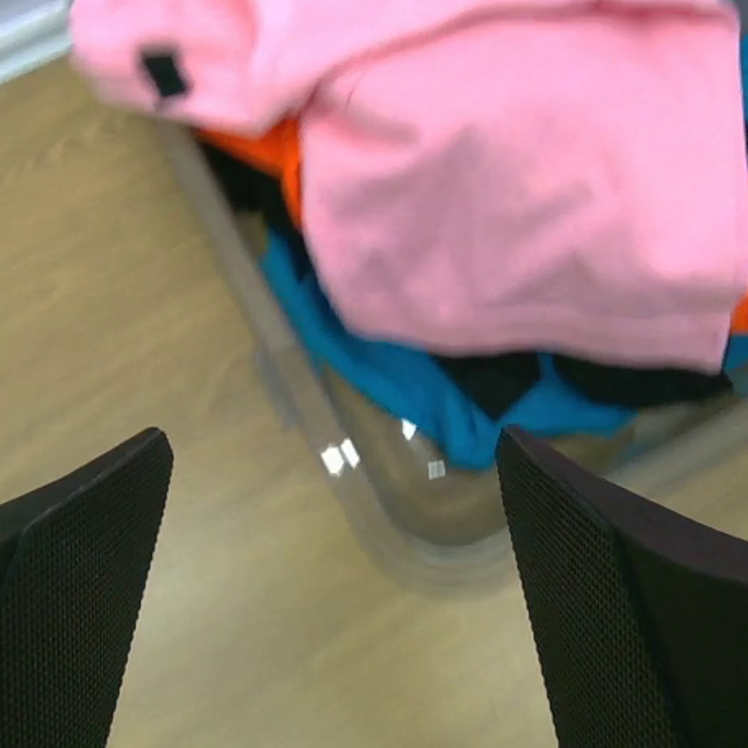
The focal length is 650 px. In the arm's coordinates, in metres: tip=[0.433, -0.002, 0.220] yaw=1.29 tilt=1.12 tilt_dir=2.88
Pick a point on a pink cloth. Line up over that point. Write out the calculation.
Pink cloth: at (522, 126)
Where the gripper would land: (352, 476)
Offset right in the image ≈ 0.059 m
Offset up in the image ≈ 0.105 m
Image right, in the arm's axes = (cos(yaw), sin(yaw)) = (cos(1.29), sin(1.29)) = (0.277, 0.961)
Image up, in the arm's axes = (-sin(yaw), cos(yaw)) = (-0.961, 0.277)
Move = offset right × image right + offset up × image up = 0.059 × (0.277, 0.961) + 0.105 × (-0.961, 0.277) = (-0.085, 0.086) m
Target = tip + move = (0.433, -0.002) + (-0.085, 0.086) = (0.348, 0.084) m
Distance to move = √((-0.085)² + 0.086²) = 0.121 m
Lined up to begin with (within 0.02 m)? 0.121 ≥ 0.02, so no
